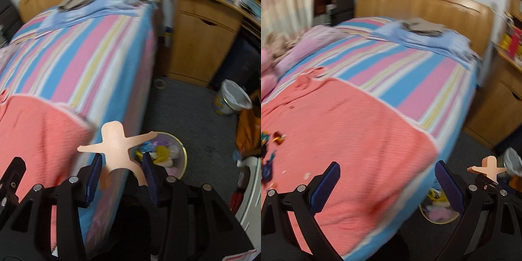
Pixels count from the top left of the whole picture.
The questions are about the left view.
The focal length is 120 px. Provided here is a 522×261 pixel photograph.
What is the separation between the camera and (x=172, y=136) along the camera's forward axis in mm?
516

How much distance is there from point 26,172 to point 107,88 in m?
0.304

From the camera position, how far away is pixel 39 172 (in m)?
0.208

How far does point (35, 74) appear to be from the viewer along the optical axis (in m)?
0.338

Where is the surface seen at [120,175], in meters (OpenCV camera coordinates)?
(-0.033, 0.151, 0.400)

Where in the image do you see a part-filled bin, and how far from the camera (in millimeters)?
(182, 158), 505 millimeters

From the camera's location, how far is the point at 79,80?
27.7 centimetres

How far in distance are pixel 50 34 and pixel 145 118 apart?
848mm

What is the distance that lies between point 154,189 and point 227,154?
36.68 inches

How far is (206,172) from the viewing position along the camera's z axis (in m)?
0.673

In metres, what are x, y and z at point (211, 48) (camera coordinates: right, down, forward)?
(0.477, -0.463, 0.481)

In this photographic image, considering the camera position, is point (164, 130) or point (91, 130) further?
point (164, 130)

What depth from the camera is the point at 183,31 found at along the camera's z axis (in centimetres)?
45.6

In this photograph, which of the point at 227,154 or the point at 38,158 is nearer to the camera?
the point at 38,158

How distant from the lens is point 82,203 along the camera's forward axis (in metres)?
0.063

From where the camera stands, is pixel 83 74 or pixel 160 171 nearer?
pixel 160 171

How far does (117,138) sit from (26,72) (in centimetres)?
59.2

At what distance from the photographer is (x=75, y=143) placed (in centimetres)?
21.5
